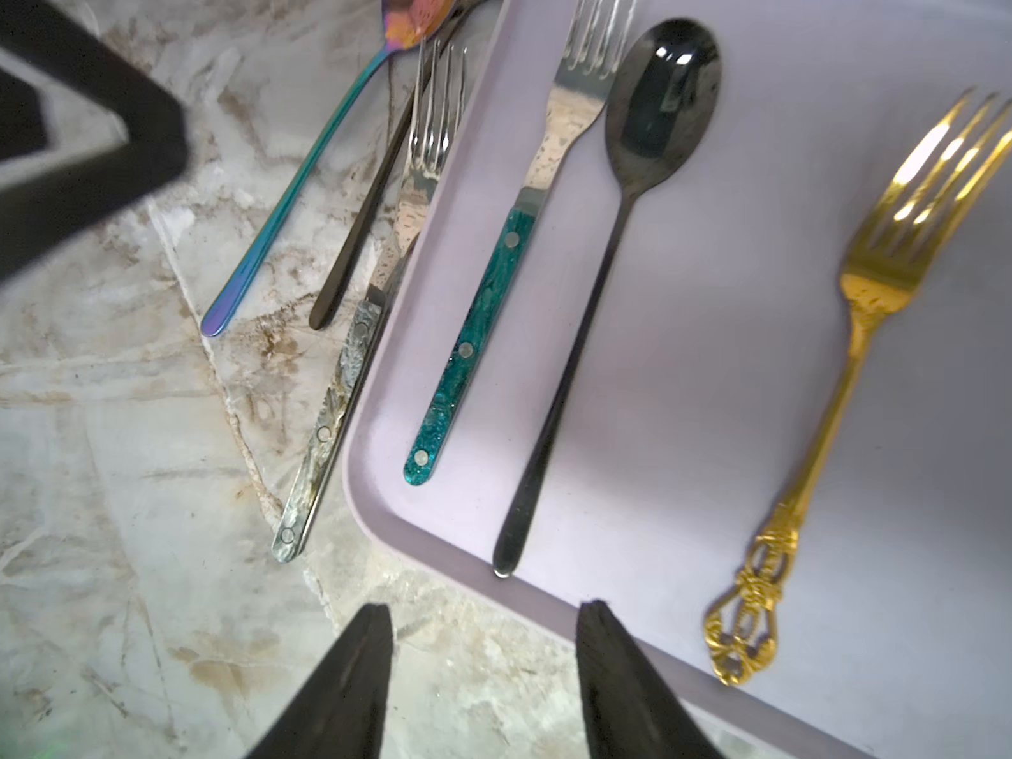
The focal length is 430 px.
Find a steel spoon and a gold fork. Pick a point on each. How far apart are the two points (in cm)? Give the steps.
Steel spoon: at (667, 83), depth: about 15.7 cm
Gold fork: at (900, 237), depth: about 15.5 cm
Offset in the image plane: about 9.9 cm
Depth offset = 15.7 - 15.5 = 0.2 cm
Total distance = sqrt(offset in the image plane^2 + depth offset^2) = sqrt(9.9^2 + 0.2^2) = 9.9 cm
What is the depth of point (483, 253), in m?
0.186
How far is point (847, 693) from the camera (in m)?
0.157
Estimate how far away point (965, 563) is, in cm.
15.2
